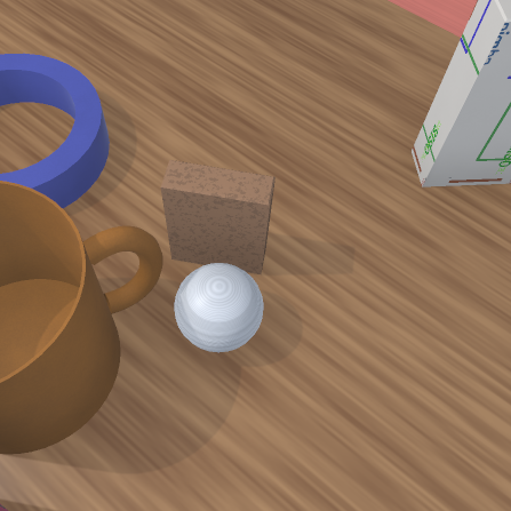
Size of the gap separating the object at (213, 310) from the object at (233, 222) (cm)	1.1
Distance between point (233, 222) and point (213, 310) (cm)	4.2
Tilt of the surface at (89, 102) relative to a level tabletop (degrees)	0
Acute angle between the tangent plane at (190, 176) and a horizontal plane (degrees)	0
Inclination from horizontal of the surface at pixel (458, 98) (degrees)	89
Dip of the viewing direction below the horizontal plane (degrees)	58
